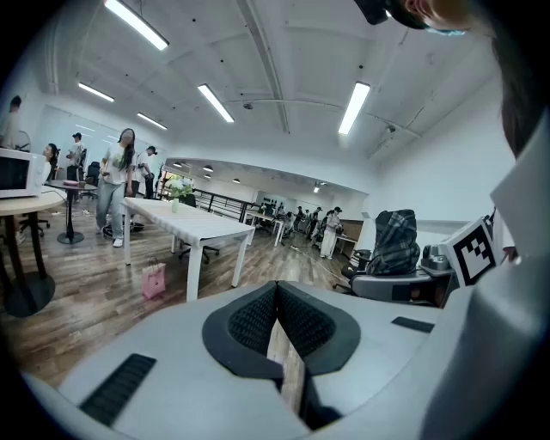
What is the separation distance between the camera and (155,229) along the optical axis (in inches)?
99.67

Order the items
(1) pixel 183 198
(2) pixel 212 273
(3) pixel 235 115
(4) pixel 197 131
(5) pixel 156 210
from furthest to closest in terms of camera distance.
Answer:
(4) pixel 197 131 → (3) pixel 235 115 → (1) pixel 183 198 → (2) pixel 212 273 → (5) pixel 156 210

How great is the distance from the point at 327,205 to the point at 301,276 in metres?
4.728

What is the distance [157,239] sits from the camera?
2121 mm

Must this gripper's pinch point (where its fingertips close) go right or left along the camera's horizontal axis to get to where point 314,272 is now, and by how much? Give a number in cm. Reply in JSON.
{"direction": "right", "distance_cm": 92.5}

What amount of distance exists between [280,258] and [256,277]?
4.299 feet

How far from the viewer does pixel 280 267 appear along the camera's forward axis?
8.956 feet

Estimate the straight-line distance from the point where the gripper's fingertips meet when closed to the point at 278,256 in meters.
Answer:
3.409

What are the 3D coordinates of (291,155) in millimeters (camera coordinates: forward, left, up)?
(4214, -550, 2213)

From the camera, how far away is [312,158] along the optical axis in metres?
4.092

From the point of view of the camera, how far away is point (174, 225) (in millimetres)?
792

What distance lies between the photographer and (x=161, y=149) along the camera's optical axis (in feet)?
15.720

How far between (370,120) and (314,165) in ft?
7.104

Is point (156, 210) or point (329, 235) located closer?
point (156, 210)

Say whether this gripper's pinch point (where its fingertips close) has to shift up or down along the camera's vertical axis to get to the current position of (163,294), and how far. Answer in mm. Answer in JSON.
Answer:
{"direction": "down", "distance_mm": 775}

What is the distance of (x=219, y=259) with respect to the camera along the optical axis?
228.5 cm

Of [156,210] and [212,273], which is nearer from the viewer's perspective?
[156,210]

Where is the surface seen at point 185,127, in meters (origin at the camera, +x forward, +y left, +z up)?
(4.796, 4.424, 4.465)

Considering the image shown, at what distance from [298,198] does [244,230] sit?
18.275ft

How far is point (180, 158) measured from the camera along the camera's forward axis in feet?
17.092

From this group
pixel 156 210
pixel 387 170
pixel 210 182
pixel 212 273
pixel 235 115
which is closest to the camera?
pixel 156 210

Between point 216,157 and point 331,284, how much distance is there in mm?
5784

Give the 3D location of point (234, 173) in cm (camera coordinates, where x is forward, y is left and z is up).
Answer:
(659.6, 224.1, 246.4)

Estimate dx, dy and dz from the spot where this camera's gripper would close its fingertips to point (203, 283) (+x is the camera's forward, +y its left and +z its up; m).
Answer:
(1.399, 0.983, -0.813)

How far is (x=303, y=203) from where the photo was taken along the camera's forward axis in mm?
6519

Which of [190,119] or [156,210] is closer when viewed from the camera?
[156,210]

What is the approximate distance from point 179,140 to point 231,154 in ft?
11.488
